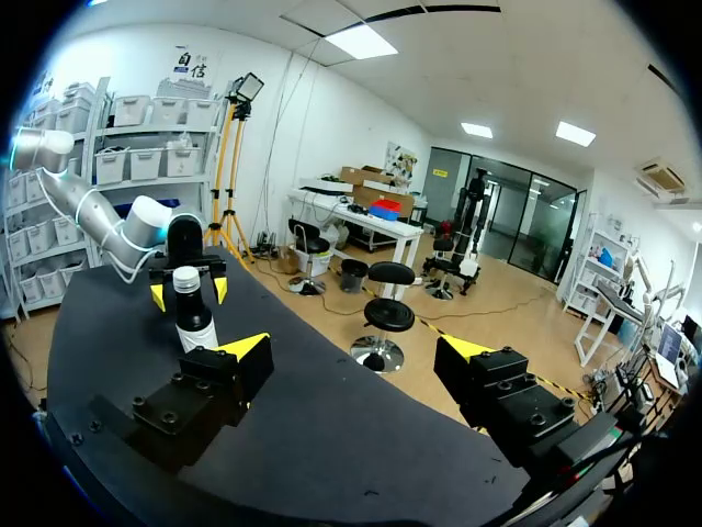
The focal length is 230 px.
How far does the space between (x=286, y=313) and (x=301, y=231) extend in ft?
4.098

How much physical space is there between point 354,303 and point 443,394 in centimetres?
110.1

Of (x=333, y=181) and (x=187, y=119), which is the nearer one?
(x=187, y=119)

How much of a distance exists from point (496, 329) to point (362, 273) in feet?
4.829

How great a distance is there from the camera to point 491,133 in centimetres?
306.0

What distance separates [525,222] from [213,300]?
16.916 feet

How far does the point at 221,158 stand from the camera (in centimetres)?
146.4

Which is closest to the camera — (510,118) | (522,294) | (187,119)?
(187,119)

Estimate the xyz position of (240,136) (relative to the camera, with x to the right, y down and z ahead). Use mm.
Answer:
(-1142, -1231, 1828)

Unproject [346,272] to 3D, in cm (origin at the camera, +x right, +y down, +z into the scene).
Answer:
(-9.8, 10.0, 211.5)

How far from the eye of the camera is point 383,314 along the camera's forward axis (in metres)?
1.325

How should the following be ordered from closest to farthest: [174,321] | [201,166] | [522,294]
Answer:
[174,321] < [201,166] < [522,294]

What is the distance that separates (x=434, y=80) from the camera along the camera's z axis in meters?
2.025

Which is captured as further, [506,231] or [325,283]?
[506,231]

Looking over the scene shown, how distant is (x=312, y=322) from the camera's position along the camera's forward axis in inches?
66.00

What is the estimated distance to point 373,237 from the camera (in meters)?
3.253

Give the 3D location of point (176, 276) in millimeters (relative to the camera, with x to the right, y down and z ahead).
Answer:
(-243, 19, 241)

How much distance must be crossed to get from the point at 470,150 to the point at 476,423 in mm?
5289

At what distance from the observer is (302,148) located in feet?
7.951

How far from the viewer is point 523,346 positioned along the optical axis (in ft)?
5.593

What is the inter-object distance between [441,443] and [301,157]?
109.18 inches

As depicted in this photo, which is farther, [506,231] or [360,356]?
[506,231]

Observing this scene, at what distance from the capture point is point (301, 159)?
8.128ft
